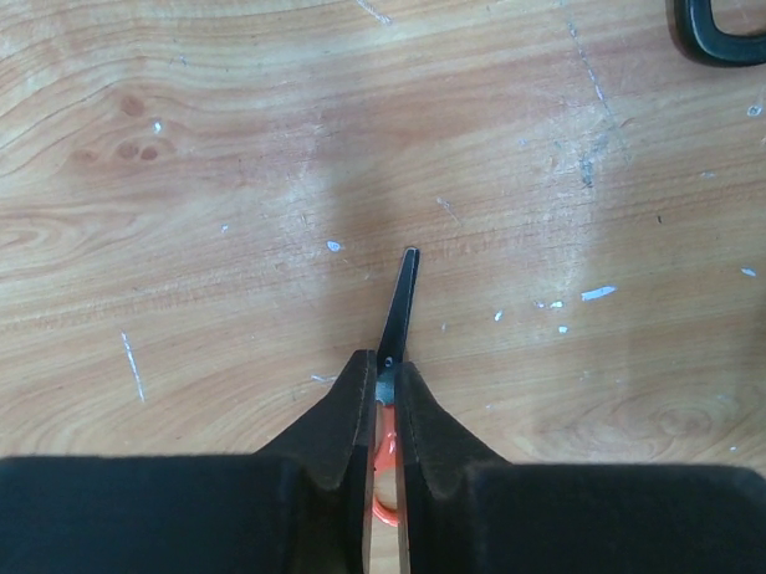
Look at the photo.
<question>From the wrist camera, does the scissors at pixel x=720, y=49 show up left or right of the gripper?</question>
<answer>right</answer>
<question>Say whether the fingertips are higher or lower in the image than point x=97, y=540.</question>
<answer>higher</answer>
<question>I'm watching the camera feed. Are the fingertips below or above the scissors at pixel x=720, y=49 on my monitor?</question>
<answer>below</answer>
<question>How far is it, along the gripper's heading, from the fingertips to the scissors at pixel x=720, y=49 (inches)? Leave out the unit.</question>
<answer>1.4</answer>
